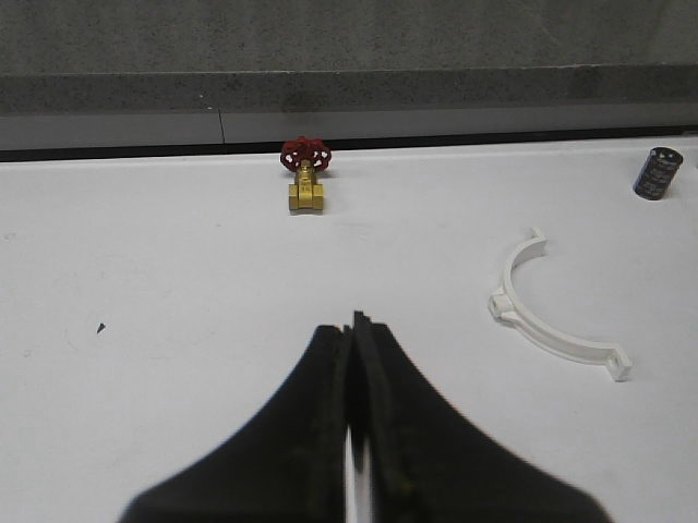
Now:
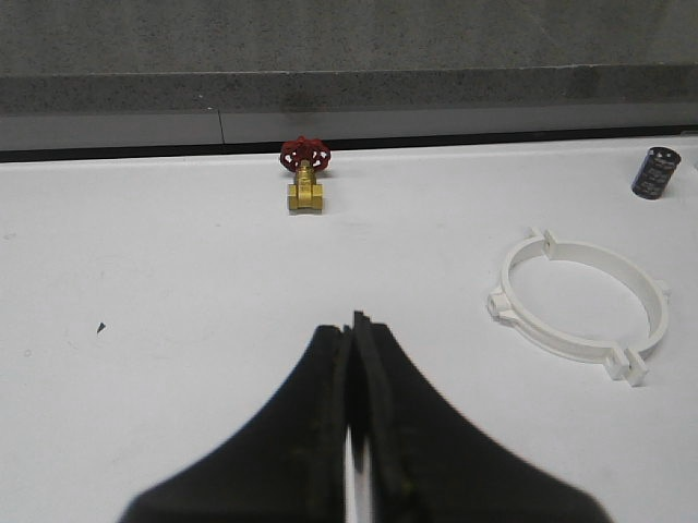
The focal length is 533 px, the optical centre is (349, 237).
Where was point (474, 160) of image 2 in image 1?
[476, 160]
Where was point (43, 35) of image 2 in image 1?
[42, 34]
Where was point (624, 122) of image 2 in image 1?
[625, 122]
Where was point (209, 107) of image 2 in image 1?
[210, 106]
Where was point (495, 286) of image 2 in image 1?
[497, 286]
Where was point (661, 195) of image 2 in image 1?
[663, 196]
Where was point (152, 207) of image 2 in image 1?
[152, 207]
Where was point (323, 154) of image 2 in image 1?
[324, 154]
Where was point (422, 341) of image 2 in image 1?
[423, 342]
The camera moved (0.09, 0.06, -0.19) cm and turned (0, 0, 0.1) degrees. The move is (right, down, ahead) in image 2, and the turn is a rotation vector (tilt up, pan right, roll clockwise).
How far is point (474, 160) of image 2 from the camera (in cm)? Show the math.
In image 1: (476, 160)
Lens distortion: small
Corrected for the turn = (476, 160) rotated by (0, 0, -0.1) degrees = (476, 160)
Parallax in x = 476 - 474 = 2 px, too small to triangulate
Depth by eye ≈ 59.4 cm
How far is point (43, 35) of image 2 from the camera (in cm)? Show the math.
In image 1: (42, 34)
Lens distortion: small
Corrected for the turn = (42, 34) rotated by (0, 0, -0.1) degrees = (42, 35)
Parallax in x = 42 - 43 = -1 px, too small to triangulate
Depth by eye ≈ 57.4 cm
